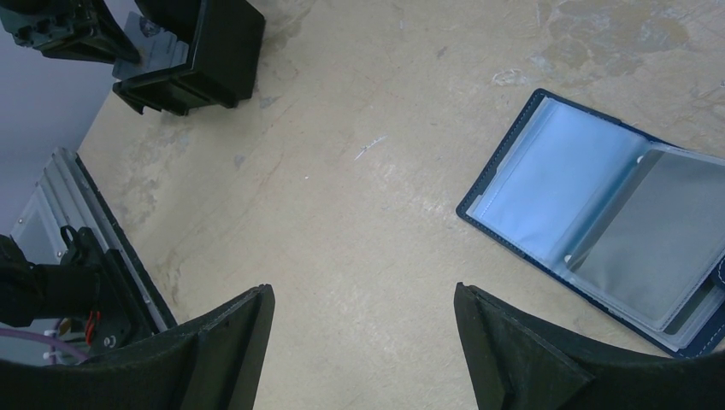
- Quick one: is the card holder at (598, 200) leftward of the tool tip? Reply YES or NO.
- NO
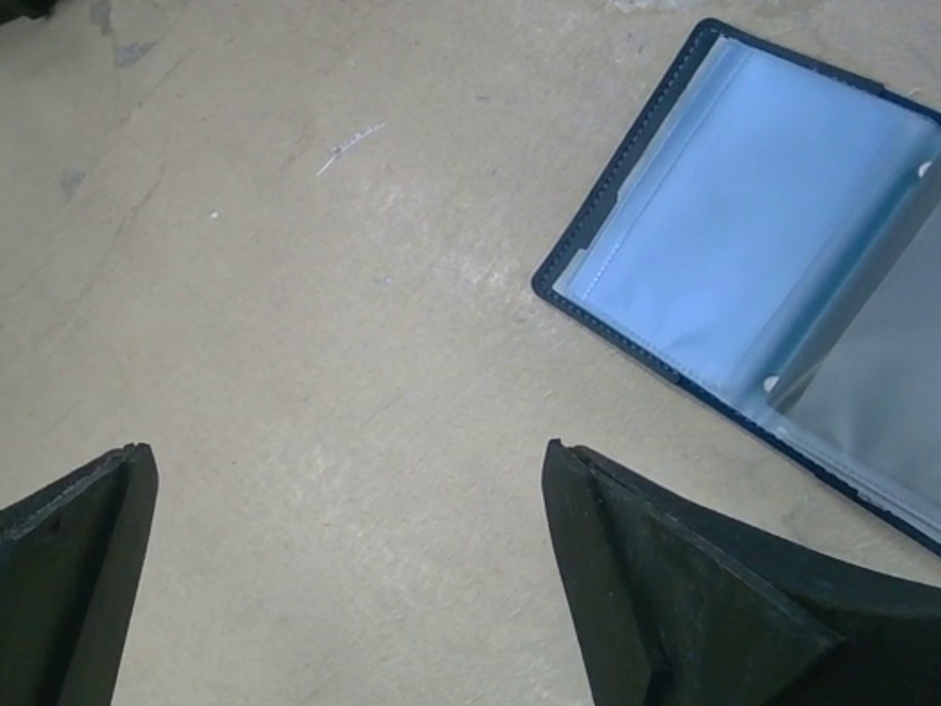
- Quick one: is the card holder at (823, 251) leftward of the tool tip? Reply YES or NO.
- NO
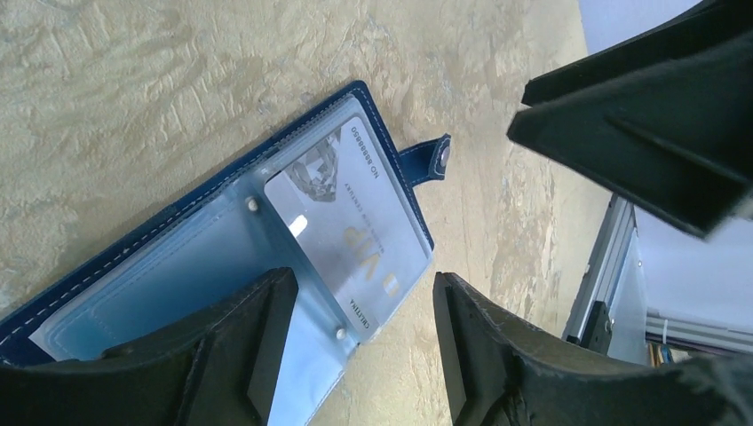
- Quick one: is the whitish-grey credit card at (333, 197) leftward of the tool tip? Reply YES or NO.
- YES
